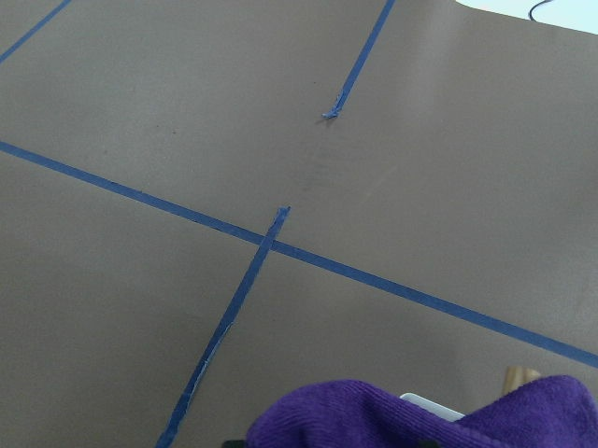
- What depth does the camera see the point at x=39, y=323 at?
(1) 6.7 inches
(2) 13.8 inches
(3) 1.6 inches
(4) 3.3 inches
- 2
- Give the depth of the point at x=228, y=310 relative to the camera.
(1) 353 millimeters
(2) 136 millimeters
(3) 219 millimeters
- 1
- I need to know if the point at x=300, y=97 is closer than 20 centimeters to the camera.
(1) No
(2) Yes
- 1
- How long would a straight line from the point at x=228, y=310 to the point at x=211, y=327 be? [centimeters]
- 1.8 centimeters
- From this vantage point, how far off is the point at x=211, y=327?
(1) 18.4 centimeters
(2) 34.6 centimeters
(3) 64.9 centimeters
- 2
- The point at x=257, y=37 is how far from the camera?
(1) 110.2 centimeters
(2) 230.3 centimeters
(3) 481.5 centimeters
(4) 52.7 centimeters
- 4
